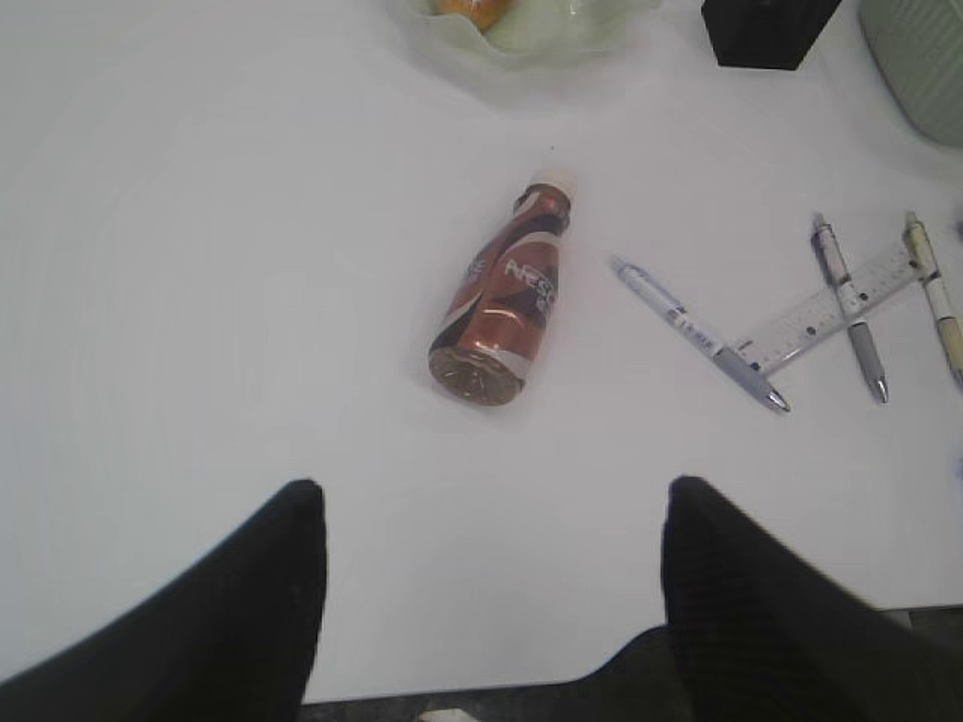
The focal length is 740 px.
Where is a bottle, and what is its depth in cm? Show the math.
Position in the image: (483, 352)
Edge pixels: (470, 265), (552, 303)
Size in pixels = √((552 − 470)² + (303 − 265)²) = 90 px
Actual size ≈ 5.3 cm
Distance from the camera = focal length × actual size ÷ size in pixels = 740 × 5.3 ÷ 90 = 43.6 cm
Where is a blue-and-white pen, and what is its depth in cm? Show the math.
Position in the image: (629, 274)
Edge pixels: (613, 258), (784, 411)
Size in pixels = √((784 − 613)² + (411 − 258)²) = 229 px
Actual size ≈ 14.8 cm
Distance from the camera = focal length × actual size ÷ size in pixels = 740 × 14.8 ÷ 229 = 47.8 cm
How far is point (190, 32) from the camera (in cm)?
54.9
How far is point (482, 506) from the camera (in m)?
0.418
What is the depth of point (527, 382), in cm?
45.7
